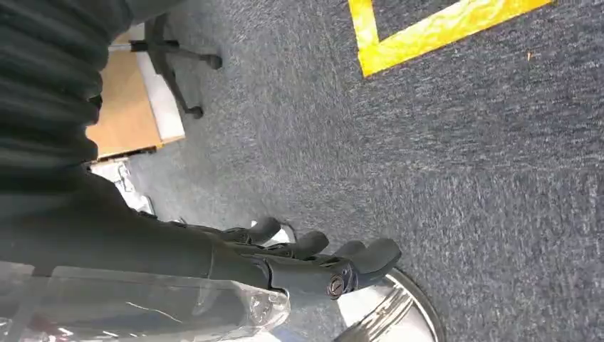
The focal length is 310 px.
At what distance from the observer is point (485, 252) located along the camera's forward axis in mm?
629

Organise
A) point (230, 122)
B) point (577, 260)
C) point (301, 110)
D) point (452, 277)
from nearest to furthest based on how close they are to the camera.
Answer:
point (577, 260) → point (452, 277) → point (301, 110) → point (230, 122)

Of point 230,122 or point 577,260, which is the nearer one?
point 577,260

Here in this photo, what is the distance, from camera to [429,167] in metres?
0.674

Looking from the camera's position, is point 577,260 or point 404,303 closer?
point 577,260

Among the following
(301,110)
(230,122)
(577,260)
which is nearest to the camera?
(577,260)

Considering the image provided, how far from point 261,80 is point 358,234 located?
0.611 meters

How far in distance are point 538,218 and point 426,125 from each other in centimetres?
26.4

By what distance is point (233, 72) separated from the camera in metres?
1.196

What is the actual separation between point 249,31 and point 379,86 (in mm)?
560

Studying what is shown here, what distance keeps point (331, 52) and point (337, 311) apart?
0.857 meters

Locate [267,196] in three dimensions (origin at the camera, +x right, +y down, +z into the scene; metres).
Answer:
(-0.140, 0.094, 1.245)

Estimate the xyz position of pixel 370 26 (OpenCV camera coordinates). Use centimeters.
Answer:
(15.3, -33.2, 69.2)

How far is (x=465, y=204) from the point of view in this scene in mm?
634

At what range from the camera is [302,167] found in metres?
1.020

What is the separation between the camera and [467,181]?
618 millimetres

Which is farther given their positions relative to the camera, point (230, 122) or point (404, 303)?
point (230, 122)

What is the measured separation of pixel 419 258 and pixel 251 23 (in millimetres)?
883

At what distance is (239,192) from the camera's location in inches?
56.57

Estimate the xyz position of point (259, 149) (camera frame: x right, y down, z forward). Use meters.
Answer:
(-0.166, -0.092, 1.198)

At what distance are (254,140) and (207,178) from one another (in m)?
0.607

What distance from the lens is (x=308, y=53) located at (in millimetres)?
862

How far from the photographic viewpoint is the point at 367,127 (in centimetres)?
77.1
